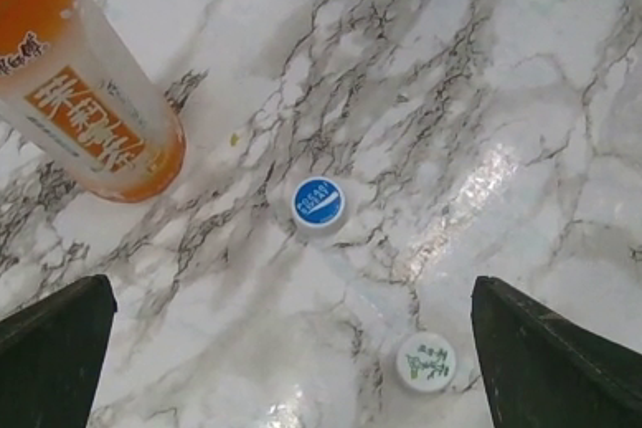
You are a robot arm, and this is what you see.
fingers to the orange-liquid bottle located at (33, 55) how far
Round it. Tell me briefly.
The distance separating the orange-liquid bottle located at (33, 55) from the fingertips is 14 cm.

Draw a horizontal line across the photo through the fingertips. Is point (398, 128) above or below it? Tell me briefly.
Point (398, 128) appears above the fingertips in the photo.

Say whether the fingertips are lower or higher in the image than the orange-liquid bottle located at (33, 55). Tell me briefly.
The fingertips are lower in the image.

